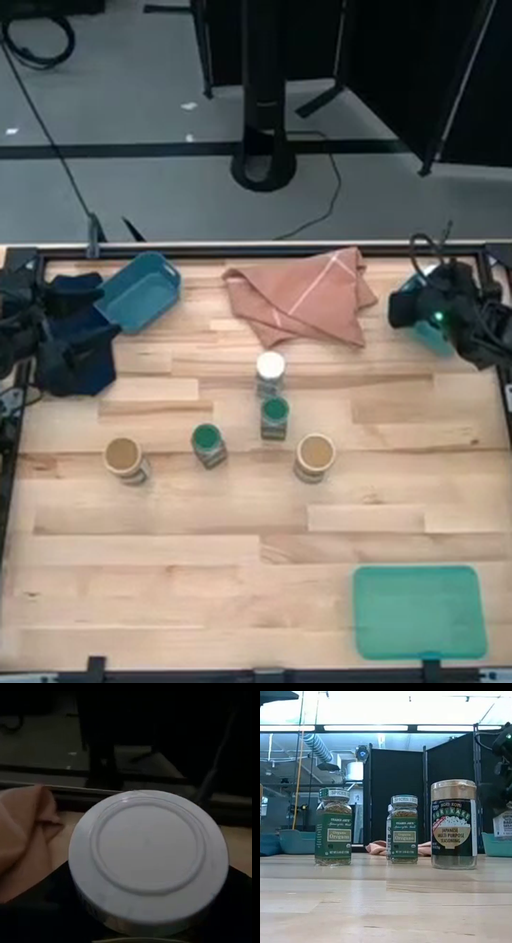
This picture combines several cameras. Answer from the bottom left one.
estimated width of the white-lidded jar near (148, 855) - 0.049m.
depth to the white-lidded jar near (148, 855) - 0.071m.
